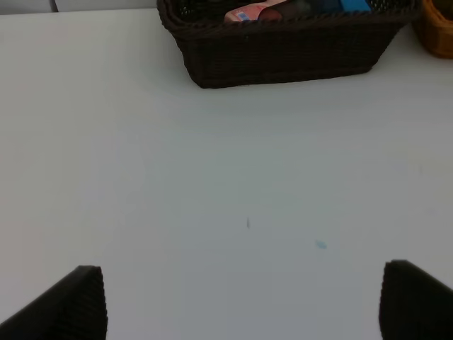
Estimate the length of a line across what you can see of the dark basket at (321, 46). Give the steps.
Actual span ≈ 24.5 cm
Opposite edges: (177, 43), (388, 43)
Span in the image = 388 - 177 = 211 px
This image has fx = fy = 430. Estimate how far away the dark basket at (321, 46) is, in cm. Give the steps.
Distance = focal length × actual span / span in the image = 430 × 24.5 / 211 = 49.9 cm
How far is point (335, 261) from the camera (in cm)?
39.6
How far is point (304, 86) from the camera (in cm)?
53.4
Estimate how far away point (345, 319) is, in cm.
36.5
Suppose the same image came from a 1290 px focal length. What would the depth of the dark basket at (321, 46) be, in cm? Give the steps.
Distance = focal length × actual span / span in the image = 1290 × 24.5 / 211 = 149.8 cm
